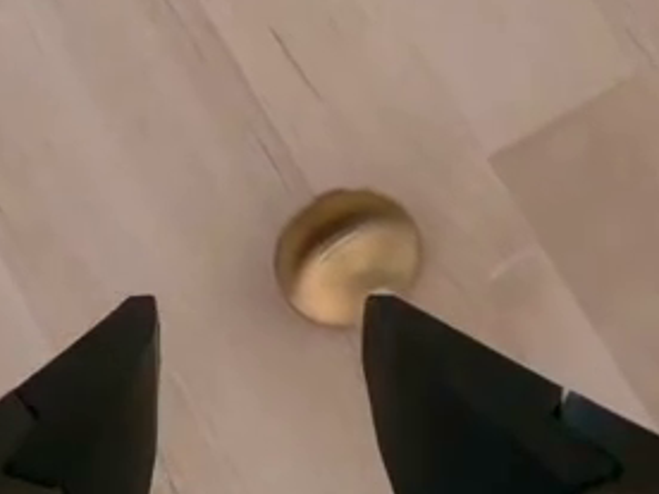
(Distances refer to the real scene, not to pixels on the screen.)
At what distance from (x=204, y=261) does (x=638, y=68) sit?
0.432 feet

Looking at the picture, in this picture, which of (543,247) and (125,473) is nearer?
(125,473)

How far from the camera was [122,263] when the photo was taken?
22.4 cm

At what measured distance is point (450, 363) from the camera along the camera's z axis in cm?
8.7

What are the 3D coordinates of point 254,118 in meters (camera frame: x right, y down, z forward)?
(-0.023, -0.038, 0.224)

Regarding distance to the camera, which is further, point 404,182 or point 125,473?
point 404,182

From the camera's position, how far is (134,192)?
0.224 meters

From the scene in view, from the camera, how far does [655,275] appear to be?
0.730 feet

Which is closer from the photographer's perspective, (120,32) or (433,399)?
(433,399)

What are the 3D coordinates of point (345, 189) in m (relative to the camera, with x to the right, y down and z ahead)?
(0.003, -0.015, 0.208)

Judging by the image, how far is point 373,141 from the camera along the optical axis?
0.734 feet

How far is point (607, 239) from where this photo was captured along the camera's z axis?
0.223 m

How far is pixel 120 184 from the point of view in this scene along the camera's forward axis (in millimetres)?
225

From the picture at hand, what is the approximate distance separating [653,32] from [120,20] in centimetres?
15.1

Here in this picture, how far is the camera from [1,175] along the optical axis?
225 millimetres

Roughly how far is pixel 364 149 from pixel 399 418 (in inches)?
5.36

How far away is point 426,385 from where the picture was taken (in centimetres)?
8.9

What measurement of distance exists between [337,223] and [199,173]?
4.7cm

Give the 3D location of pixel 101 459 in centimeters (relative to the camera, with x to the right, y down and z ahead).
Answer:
(-1.9, 1.8, 6.3)

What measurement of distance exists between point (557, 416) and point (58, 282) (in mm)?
180

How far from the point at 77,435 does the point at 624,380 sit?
0.615 ft
